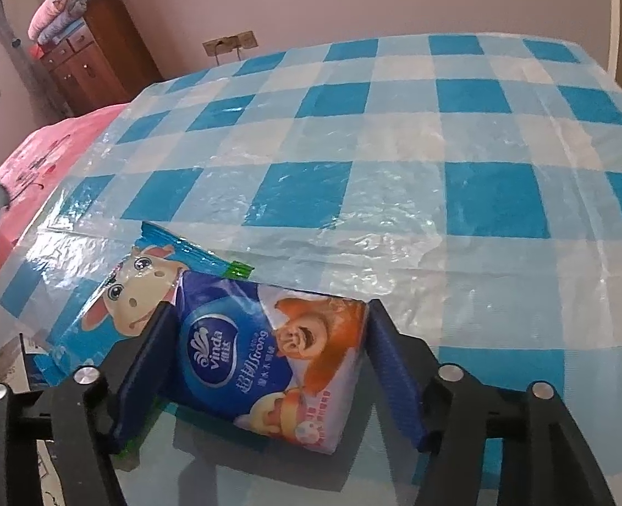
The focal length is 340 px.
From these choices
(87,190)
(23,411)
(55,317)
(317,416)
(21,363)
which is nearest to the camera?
(23,411)

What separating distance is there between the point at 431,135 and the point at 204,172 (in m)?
0.16

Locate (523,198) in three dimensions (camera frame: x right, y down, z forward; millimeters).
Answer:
(115, -26, 154)

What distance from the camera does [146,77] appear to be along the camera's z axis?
5.585 feet

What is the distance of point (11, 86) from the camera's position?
1596 mm

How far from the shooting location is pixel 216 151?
25.1 cm

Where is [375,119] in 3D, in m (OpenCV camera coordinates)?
(0.048, -0.094, 0.226)

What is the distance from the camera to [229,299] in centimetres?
10.5

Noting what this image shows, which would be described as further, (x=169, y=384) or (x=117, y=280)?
(x=117, y=280)

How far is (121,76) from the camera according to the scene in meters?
1.56

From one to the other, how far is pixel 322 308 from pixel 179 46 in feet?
6.59

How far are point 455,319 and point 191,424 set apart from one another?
0.12 m

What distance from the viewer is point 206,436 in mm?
121

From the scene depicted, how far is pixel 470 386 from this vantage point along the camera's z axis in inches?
2.83

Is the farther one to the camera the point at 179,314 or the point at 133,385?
the point at 179,314

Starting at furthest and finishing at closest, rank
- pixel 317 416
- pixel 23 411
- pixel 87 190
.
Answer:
pixel 87 190 > pixel 317 416 > pixel 23 411

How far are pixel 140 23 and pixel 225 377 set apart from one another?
2.17 meters

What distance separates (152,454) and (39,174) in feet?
3.08

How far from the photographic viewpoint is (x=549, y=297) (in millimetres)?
121

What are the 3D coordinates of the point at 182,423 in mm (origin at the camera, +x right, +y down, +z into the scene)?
(-53, 75, 126)

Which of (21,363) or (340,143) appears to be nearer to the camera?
(21,363)

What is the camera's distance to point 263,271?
0.17m

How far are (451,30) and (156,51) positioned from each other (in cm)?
165.3
